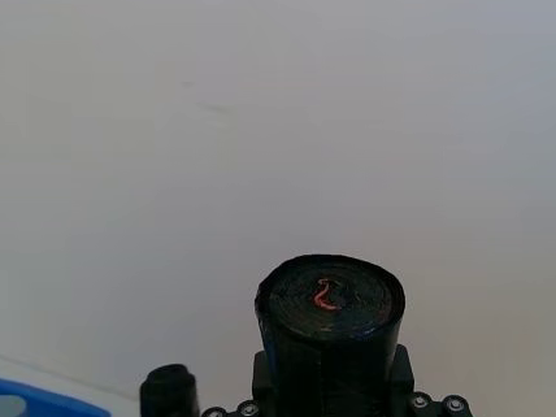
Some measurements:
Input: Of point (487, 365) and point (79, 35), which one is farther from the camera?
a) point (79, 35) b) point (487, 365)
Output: a) point (79, 35)
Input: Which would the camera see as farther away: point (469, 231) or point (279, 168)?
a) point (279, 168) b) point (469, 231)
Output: a) point (279, 168)
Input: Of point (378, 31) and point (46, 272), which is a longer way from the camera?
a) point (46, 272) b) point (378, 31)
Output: a) point (46, 272)
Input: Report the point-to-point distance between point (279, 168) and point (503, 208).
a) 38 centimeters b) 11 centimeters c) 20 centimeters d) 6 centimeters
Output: c) 20 centimeters
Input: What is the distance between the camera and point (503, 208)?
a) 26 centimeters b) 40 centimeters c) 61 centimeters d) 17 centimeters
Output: b) 40 centimeters
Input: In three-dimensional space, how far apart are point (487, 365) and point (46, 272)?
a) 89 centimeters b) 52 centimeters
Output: b) 52 centimeters
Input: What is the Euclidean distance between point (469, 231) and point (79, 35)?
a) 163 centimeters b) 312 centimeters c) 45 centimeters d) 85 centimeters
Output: c) 45 centimeters
